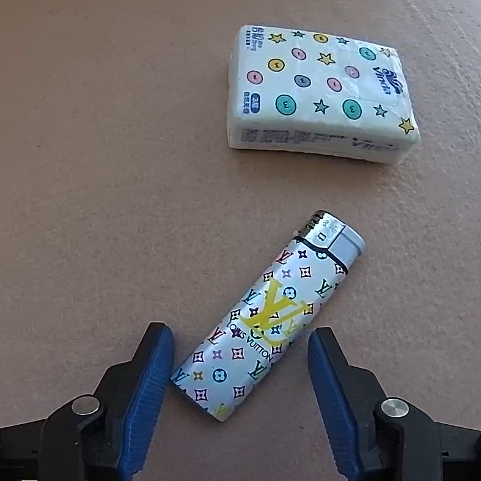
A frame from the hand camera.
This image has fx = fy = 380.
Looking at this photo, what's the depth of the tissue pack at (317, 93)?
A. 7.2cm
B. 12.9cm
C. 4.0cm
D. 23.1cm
B. 12.9cm
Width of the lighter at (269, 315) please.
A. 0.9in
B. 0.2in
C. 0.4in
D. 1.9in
A. 0.9in
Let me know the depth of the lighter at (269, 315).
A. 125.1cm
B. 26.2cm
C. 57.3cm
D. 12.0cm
D. 12.0cm
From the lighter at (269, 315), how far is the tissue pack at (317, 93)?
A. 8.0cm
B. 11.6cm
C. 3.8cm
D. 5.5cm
A. 8.0cm
